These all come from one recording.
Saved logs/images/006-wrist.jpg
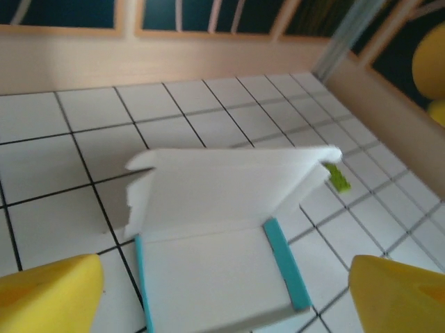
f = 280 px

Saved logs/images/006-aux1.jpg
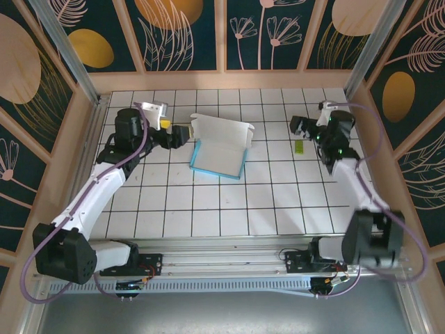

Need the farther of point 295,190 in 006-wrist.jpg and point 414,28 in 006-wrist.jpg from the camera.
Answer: point 414,28 in 006-wrist.jpg
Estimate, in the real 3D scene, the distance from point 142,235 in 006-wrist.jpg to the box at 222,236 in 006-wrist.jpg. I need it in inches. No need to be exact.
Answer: approximately 4 inches
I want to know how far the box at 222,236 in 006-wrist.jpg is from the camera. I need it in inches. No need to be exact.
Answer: approximately 16 inches
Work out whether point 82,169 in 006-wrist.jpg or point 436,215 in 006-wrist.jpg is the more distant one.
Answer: point 436,215 in 006-wrist.jpg
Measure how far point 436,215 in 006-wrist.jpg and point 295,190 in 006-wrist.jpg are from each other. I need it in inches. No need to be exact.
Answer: approximately 18 inches
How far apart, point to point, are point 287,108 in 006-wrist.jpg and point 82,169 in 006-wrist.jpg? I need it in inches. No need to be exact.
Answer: approximately 19 inches
